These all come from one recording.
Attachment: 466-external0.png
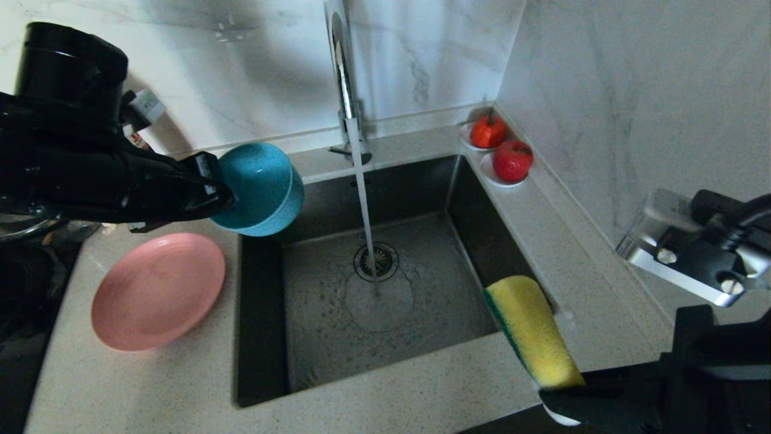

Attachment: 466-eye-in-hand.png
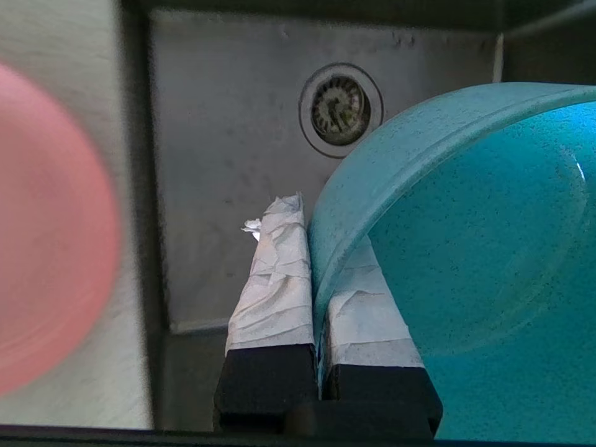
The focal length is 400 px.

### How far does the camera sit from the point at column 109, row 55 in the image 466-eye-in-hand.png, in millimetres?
237 mm, roughly.

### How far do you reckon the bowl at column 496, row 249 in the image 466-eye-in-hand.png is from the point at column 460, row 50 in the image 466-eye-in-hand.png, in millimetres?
Around 516 mm.

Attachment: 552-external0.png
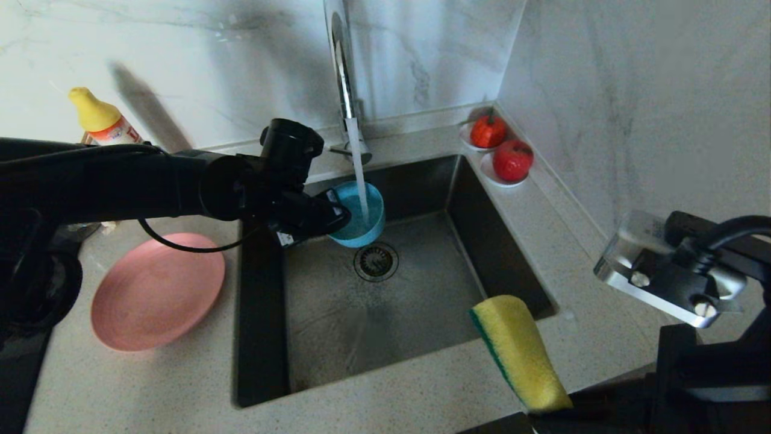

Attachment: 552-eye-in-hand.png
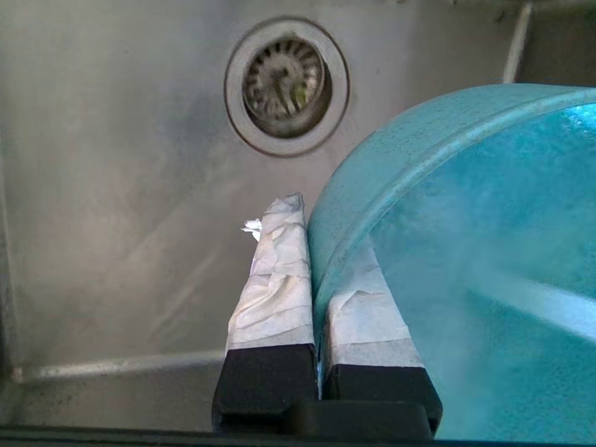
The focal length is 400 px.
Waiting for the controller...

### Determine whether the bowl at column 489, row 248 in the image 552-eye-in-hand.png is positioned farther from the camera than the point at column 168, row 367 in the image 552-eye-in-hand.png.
No

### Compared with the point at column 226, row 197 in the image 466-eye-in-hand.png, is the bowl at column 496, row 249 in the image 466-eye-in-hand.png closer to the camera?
Yes

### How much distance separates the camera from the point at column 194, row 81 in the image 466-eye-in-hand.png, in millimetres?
The camera is 464 mm from the point at column 194, row 81 in the image 466-eye-in-hand.png.

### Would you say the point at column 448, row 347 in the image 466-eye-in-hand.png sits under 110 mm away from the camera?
No

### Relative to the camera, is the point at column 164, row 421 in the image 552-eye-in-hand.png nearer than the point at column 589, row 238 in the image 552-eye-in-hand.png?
No

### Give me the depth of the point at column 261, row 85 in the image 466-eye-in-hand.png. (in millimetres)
491 mm.

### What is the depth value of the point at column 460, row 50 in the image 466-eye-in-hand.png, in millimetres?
Depth: 577 mm.

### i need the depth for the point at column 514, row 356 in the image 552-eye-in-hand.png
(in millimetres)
That's 146 mm.

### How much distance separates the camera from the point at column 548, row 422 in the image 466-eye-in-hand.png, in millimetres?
Estimated at 134 mm.

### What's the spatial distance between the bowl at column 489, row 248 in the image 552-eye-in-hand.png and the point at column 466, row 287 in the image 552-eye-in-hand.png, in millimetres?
About 16 mm, straight-line.

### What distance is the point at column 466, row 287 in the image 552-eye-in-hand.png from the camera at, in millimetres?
Looks like 152 mm.

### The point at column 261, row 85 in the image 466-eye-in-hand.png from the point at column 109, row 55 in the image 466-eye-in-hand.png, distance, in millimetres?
Somewhere around 271 mm.

